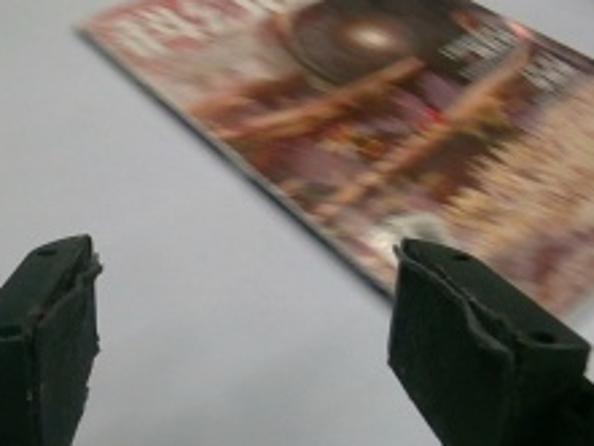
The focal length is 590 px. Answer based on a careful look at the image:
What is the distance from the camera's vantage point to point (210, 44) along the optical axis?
1.022 feet

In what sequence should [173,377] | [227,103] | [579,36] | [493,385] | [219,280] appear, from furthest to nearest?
[579,36] > [227,103] > [219,280] > [173,377] > [493,385]

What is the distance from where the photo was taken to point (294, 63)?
303mm

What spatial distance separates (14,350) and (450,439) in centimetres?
6.3

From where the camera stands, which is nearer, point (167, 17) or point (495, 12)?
point (167, 17)

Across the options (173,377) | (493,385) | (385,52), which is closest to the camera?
(493,385)

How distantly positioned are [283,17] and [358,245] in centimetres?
17.6

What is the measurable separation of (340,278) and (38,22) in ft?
0.748

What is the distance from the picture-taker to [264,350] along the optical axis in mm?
186

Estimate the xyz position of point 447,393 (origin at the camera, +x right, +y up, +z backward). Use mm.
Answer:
(22, -25, -90)

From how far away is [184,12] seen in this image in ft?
1.102

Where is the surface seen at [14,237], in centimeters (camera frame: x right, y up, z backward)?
(-10.4, -0.5, -20.1)

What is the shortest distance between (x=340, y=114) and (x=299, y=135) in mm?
26

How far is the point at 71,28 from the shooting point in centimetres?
31.0

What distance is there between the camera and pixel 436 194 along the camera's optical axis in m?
0.243

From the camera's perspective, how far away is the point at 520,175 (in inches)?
10.20

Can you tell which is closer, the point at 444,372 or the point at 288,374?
the point at 444,372

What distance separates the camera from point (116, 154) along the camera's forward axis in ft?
0.792

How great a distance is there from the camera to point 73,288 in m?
0.084

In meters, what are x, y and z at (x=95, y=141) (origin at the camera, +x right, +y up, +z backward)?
(-0.088, 0.036, -0.246)

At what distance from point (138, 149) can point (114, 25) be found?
0.363 ft

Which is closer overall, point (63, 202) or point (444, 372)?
point (444, 372)

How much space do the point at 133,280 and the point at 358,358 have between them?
80 mm
